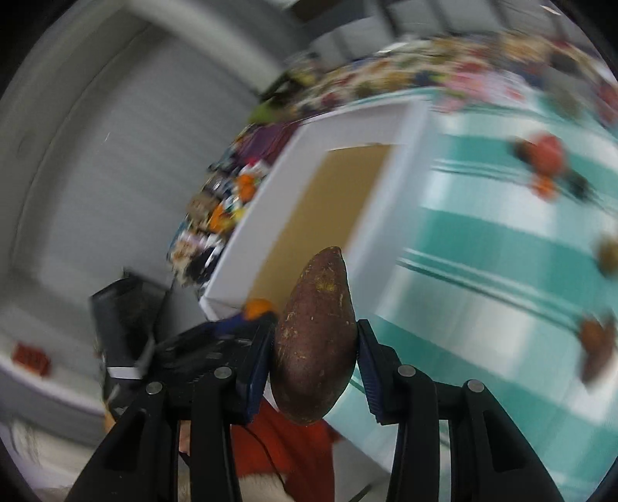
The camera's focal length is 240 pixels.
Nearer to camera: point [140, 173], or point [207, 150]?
point [140, 173]

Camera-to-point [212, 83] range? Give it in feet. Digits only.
6.8

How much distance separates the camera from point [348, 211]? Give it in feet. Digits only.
1.4

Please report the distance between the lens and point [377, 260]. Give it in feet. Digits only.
0.8

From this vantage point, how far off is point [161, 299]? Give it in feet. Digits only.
8.8

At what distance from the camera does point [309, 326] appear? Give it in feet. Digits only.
0.3

